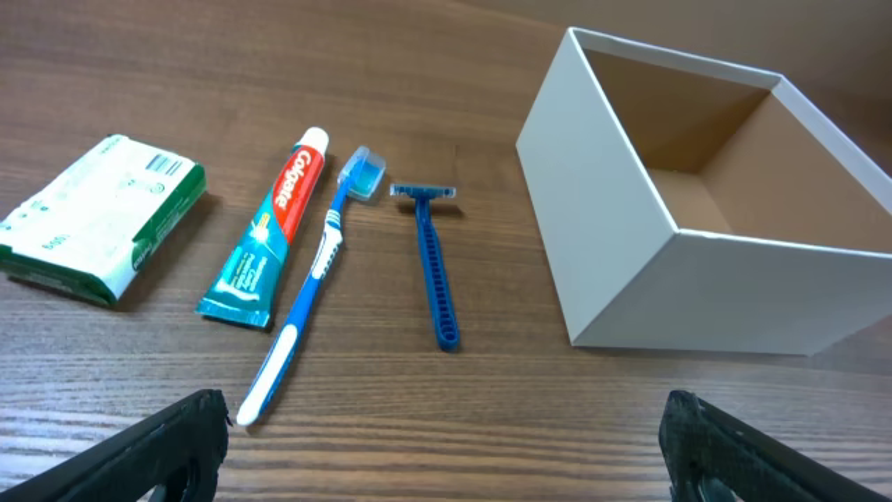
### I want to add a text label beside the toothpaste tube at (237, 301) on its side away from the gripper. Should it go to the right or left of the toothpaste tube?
left

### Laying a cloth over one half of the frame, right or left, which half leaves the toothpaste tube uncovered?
right

